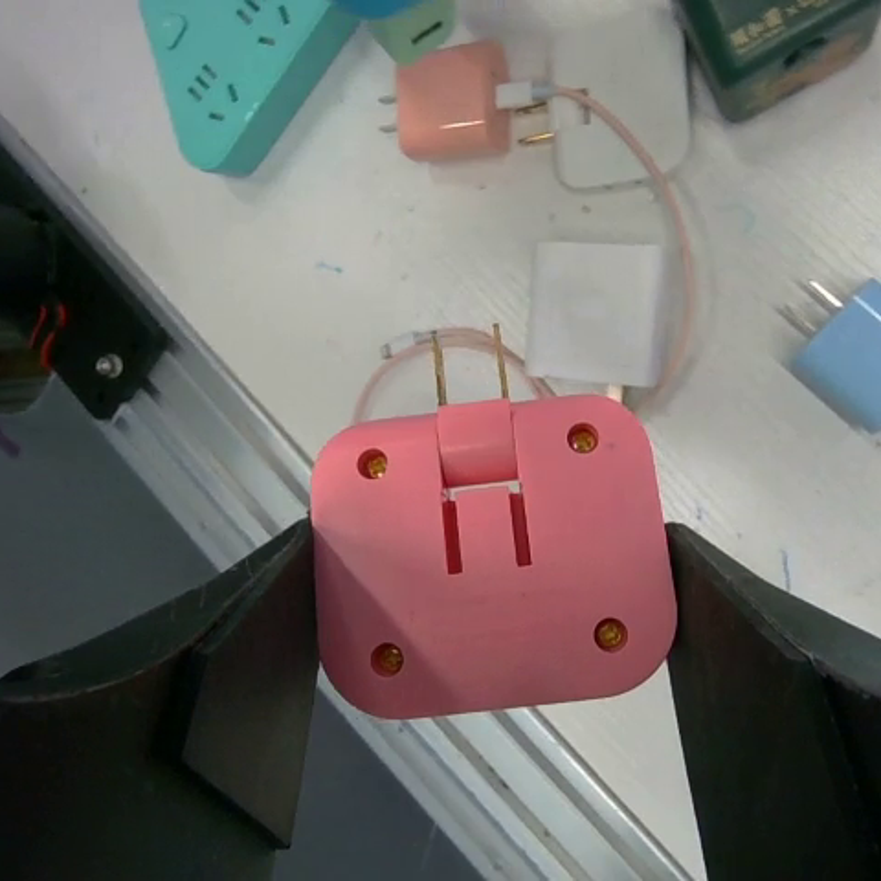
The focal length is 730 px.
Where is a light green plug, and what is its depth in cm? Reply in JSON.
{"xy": [408, 35], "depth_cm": 26.5}
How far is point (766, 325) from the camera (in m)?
0.295
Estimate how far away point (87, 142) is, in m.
0.401
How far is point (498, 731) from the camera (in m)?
0.365
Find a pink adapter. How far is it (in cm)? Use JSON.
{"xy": [490, 540], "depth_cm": 12.8}
